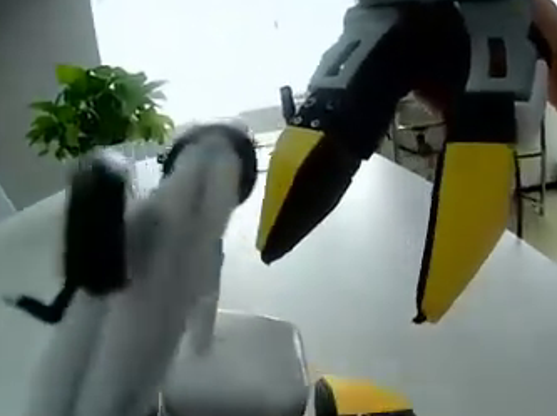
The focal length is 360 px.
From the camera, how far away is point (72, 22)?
1.877 metres

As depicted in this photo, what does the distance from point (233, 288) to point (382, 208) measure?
0.200m

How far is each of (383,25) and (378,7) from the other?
0.061ft

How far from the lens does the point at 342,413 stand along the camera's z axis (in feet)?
0.261

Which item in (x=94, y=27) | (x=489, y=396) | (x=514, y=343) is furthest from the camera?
(x=94, y=27)

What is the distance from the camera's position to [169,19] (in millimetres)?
1992

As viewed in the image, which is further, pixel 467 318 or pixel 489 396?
pixel 467 318

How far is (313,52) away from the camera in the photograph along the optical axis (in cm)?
208.3

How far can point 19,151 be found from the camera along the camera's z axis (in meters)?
2.043

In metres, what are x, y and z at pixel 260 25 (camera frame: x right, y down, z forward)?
(-0.086, -1.156, 2.031)

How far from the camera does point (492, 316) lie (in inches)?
6.90

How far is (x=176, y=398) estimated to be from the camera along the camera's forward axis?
70 mm

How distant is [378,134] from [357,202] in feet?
0.953

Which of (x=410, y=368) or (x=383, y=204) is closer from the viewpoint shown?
(x=410, y=368)

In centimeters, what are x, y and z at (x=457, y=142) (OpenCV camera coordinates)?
(5.5, -2.0, 9.6)

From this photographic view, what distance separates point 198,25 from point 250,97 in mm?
591

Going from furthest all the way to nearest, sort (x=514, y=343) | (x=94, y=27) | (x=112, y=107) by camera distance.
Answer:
(x=94, y=27), (x=112, y=107), (x=514, y=343)

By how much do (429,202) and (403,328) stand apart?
0.221m

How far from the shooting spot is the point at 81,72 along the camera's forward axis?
720 millimetres

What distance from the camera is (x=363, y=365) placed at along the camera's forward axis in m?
0.167

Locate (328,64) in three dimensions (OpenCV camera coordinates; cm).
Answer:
(2.3, -6.3, 14.5)

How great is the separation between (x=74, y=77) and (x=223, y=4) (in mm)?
1614

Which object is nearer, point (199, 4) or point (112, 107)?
point (112, 107)
